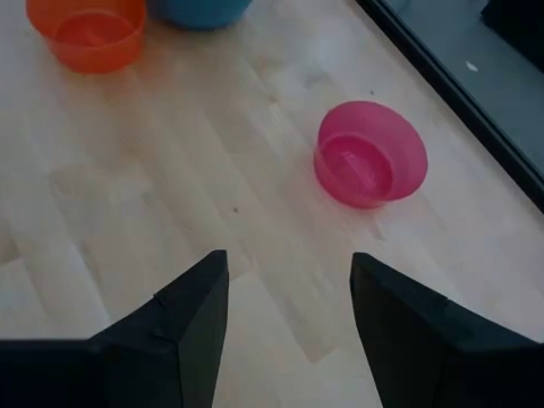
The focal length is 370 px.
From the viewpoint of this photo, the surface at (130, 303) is 0.311m away.
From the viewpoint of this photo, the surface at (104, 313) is 0.303m away.
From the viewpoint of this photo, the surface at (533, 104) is 1.747m away.
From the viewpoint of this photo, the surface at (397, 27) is 0.520m away.
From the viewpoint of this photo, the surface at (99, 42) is 0.414m away.
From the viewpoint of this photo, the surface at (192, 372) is 0.066m away.
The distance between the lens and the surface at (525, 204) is 0.462m.
